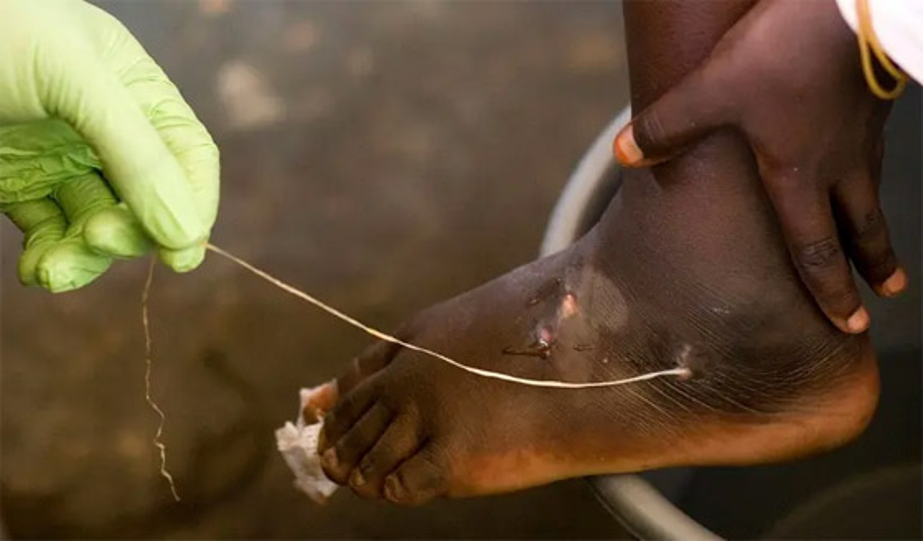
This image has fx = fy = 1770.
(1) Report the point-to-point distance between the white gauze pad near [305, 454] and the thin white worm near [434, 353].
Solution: About 8.0 centimetres apart.
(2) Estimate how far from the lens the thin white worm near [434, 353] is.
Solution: That's 59.9 centimetres.
